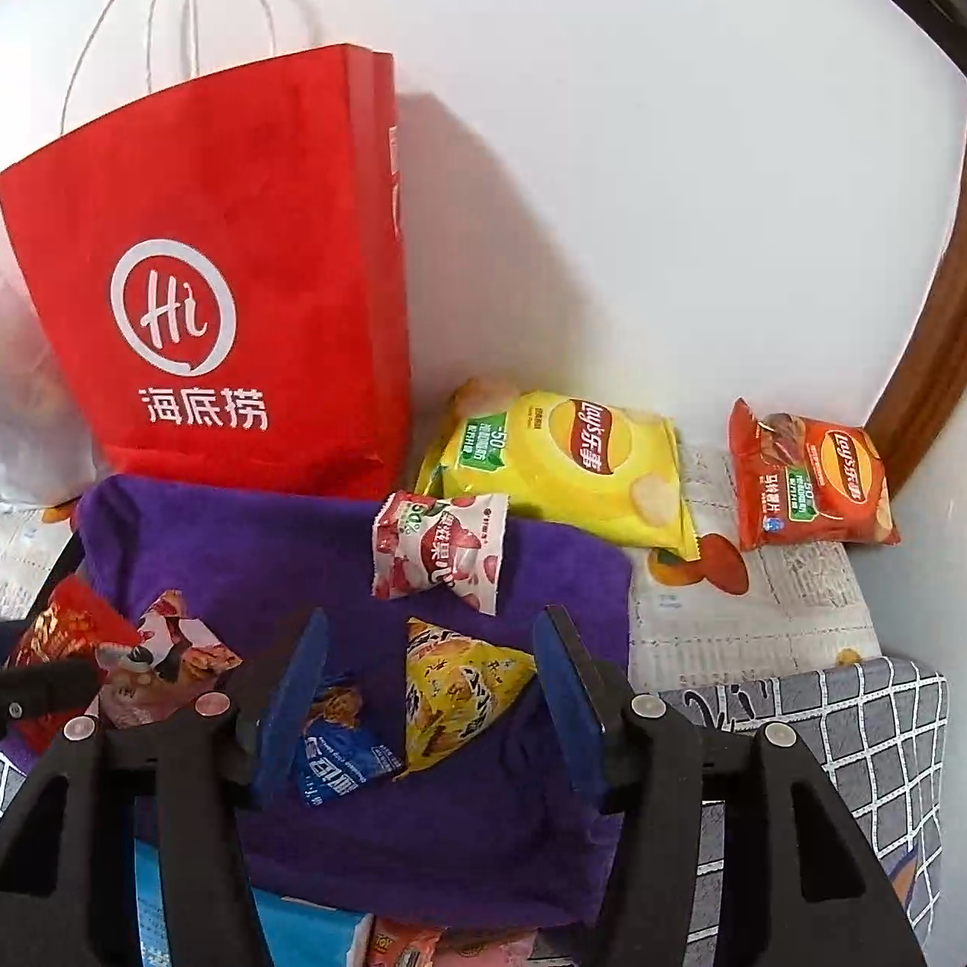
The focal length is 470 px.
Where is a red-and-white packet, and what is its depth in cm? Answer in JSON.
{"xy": [427, 541], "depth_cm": 25.1}
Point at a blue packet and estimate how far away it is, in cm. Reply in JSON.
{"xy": [338, 755], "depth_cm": 18.8}
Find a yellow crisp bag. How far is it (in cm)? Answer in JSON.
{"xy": [597, 468], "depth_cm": 28.9}
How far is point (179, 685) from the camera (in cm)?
17.7
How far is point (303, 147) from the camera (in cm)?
14.1
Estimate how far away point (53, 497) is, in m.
0.30
